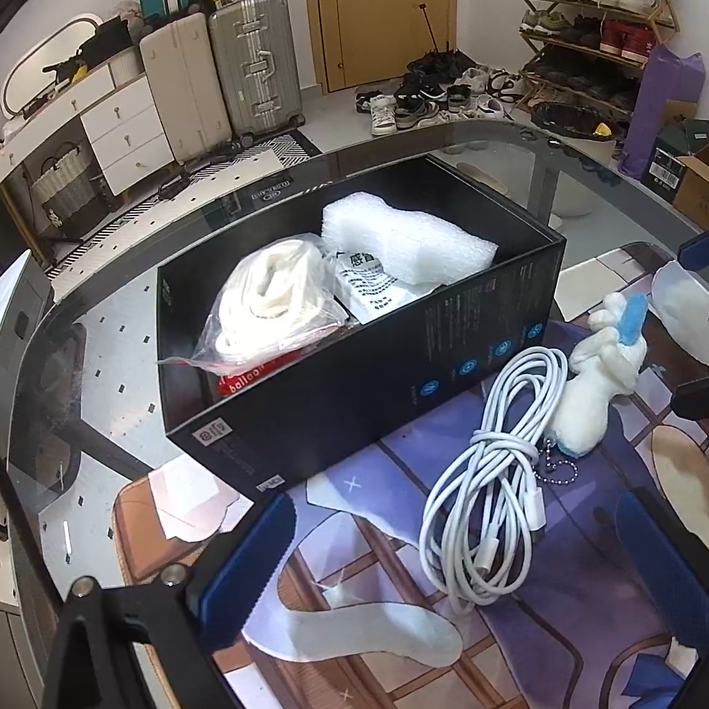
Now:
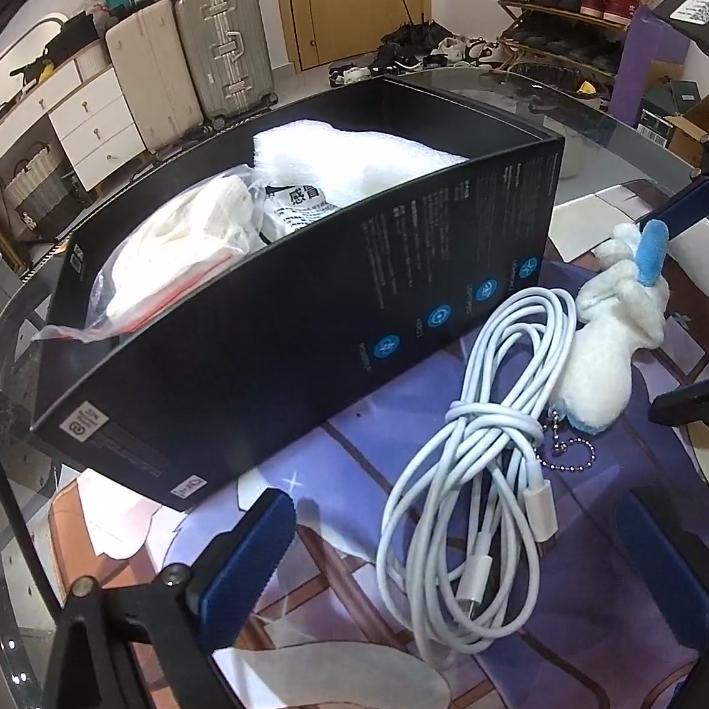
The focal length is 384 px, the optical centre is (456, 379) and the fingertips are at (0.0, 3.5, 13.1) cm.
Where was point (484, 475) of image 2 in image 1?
[495, 483]
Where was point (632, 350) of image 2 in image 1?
[610, 396]
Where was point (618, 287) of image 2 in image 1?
[601, 350]
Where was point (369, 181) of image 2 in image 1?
[421, 264]
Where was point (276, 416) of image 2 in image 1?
[342, 435]
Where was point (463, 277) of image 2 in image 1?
[487, 339]
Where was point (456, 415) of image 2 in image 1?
[478, 440]
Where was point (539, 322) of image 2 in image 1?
[540, 373]
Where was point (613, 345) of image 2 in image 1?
[595, 392]
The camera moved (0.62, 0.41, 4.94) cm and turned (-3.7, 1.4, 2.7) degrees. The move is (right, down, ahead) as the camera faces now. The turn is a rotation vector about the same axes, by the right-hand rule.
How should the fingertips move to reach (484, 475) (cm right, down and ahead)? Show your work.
Match in image 1: (495, 483)
Lens distortion: small
Corrected for the turn = (495, 483) rotated by (3.7, -1.4, -2.7) degrees = (489, 455)
Shift in y = 455 - 475 = -20 px
Pixels from centre = 455 - 379 = 76 px
Depth = (focal length * move down - pixels from centre * move ahead) / shift = (384 * 0.41 - 76 * 4.94) / (-20) = (157.44 - 375.44) / (-20) = -218 / (-20) = 10.9 cm
Right of the camera = (x - centre x) * depth / focal length = (484 - 456) * 10.9 / 384 = 0.8 cm
Down from the camera = (y - centre y) * depth / focal length = (475 - 379) * 10.9 / 384 = 2.7 cm
Offset = (right, down, depth) - fingertips = (0.8, 2.7, 10.9) - (0.0, 3.5, 13.1) = (0.8, -0.8, -2.2) cm
Between the fingers? maybe
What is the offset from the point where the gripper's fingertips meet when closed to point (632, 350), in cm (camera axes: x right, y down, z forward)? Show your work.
Match in image 1: (610, 396)
Lens distortion: too large to triangulate
Estimated depth: about 13.1 cm
Right of the camera: about 6.5 cm
Down from the camera: about -1.1 cm
Offset = (right, down, depth) - fingertips = (6.5, -1.1, 13.1) - (0.0, 3.5, 13.1) = (6.5, -4.6, 0.0) cm
Between the fingers? no
